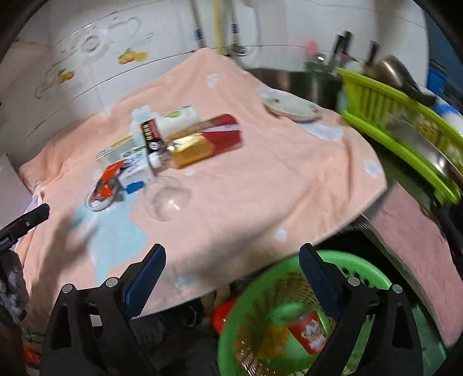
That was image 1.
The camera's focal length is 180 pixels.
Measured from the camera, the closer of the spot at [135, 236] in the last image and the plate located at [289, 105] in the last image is the spot at [135, 236] in the last image.
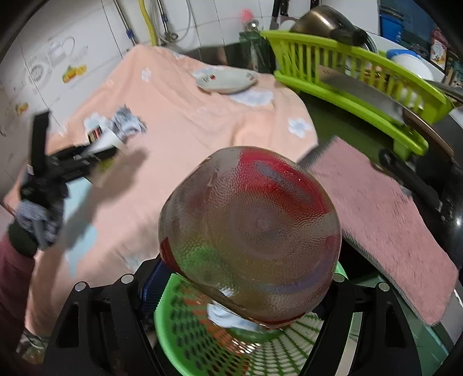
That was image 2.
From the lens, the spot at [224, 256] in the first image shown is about 0.256 m away.
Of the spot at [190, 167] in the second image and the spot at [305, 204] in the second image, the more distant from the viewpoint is the spot at [190, 167] in the second image.
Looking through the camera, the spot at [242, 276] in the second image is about 0.062 m away.
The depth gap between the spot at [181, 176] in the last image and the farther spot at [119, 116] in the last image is 0.077 m.
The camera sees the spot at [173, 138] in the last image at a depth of 0.339 m.
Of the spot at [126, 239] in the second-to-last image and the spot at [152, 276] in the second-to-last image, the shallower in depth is the spot at [152, 276] in the second-to-last image.
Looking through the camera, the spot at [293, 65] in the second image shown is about 0.296 m away.
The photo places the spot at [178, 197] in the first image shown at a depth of 0.280 m.
